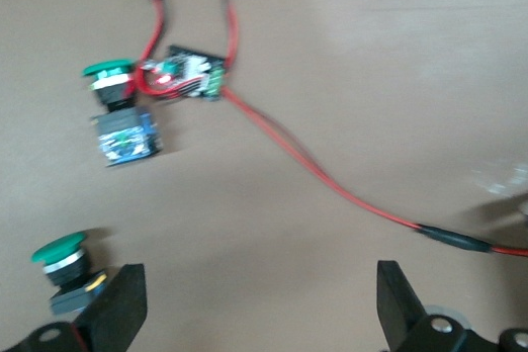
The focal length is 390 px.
how far to strafe and how far to raise or lower to aim at the circuit board near (189,73)
Left 2.6 in, then up 3.5 in
Figure out whether the green-capped button near (61,255) lies left or right of the hand.
Left
Along the approach direction, how far must the gripper still advance to reach the green-capped button near (61,255)?
Approximately 5.3 in
Tool tip moves 10 in along its heading. Still short of the circuit board near (189,73) afterwards?
Nope
